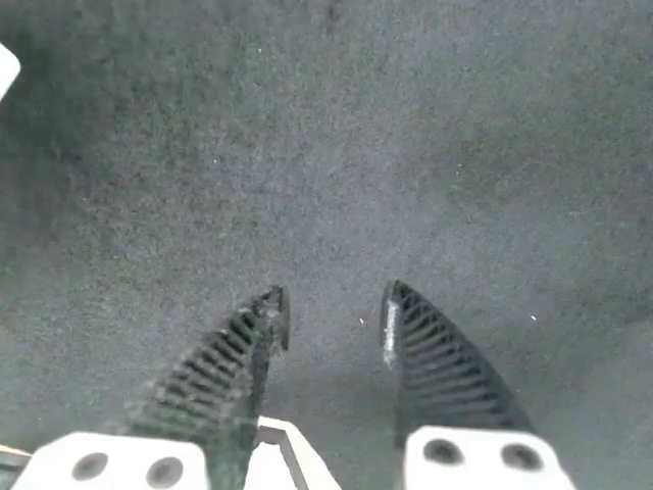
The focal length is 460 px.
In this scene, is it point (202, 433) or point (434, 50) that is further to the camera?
point (434, 50)

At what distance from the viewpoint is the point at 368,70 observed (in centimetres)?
16.9

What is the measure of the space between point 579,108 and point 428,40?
6.3 centimetres

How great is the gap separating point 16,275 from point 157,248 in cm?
6.3

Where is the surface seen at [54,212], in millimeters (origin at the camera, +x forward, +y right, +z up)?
(188, -114, 13)

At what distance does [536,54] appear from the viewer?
167 mm

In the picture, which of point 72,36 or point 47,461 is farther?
point 72,36

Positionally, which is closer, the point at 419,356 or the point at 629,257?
the point at 419,356

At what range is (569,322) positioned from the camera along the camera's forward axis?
8.02 inches

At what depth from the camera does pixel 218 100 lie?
173mm

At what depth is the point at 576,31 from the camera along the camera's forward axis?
16.4 centimetres

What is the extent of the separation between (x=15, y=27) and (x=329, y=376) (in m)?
0.186

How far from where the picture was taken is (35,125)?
17.6cm

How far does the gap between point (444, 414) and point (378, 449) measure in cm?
16.0

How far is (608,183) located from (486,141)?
5.3 cm

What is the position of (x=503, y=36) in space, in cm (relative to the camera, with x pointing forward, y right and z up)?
(16.5, 6.0, 7.4)

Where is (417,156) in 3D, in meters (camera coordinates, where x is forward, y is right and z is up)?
(0.179, 0.032, 0.035)

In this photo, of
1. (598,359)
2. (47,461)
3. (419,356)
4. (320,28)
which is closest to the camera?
(47,461)

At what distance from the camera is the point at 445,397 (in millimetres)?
90

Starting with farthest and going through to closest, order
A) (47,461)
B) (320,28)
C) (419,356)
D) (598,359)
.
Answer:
(598,359) → (320,28) → (419,356) → (47,461)

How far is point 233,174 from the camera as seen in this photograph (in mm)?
182

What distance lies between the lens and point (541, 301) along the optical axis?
0.657ft

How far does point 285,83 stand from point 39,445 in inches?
8.51
